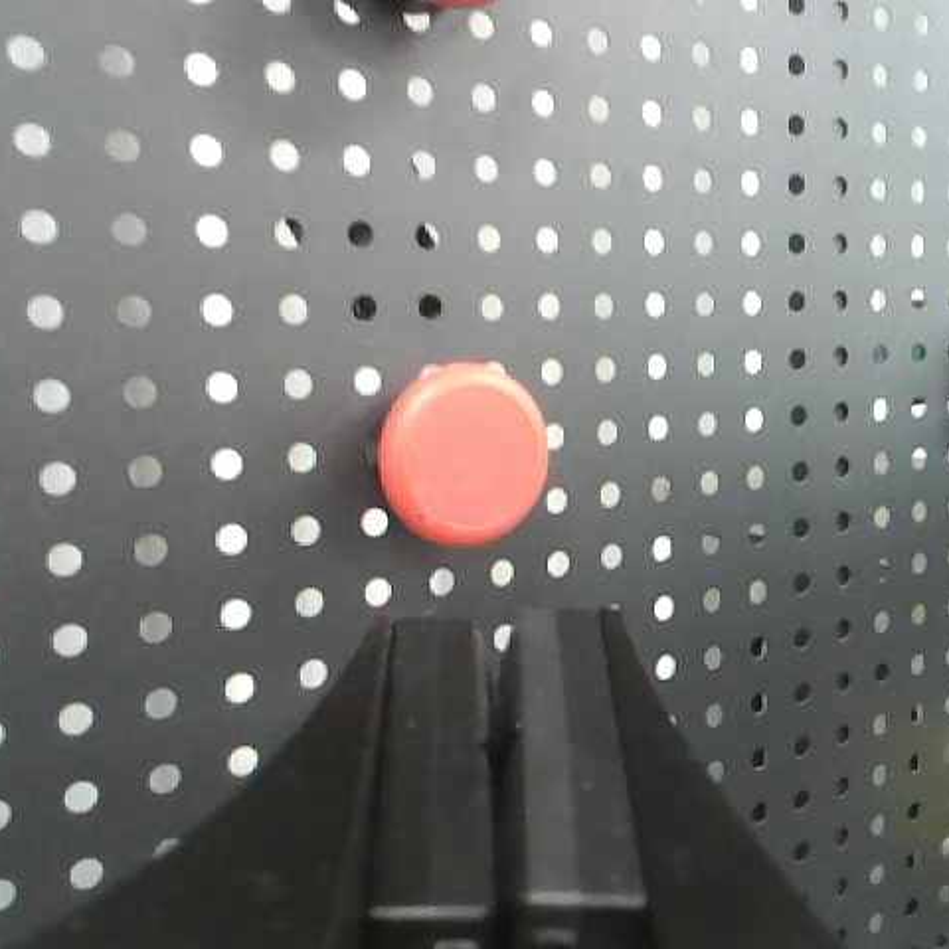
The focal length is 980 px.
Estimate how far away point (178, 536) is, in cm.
20.5
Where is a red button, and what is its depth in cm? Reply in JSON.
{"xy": [465, 433], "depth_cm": 21.2}
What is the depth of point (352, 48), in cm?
21.2
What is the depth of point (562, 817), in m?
0.08
